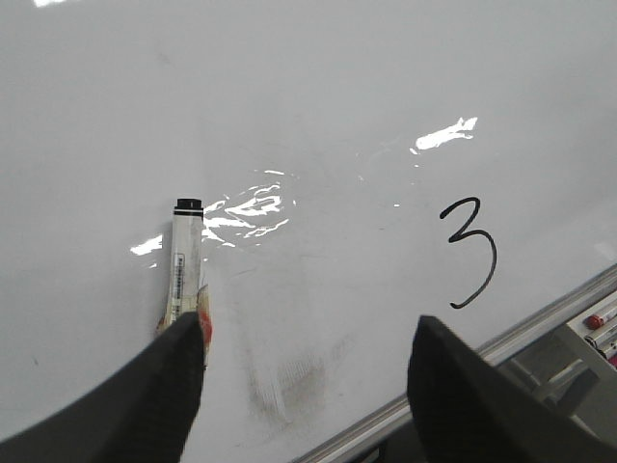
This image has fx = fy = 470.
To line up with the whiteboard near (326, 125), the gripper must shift right.
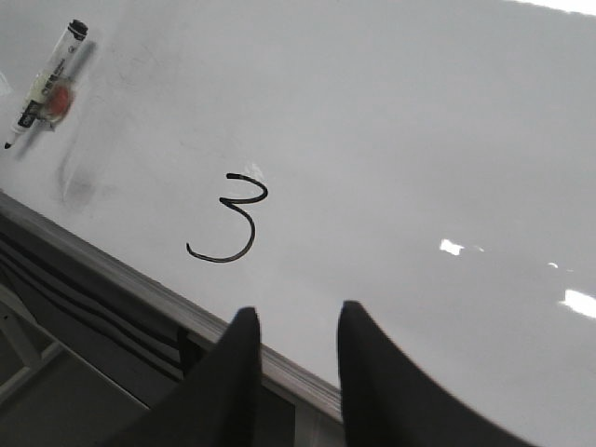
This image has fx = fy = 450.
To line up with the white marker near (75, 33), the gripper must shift left.
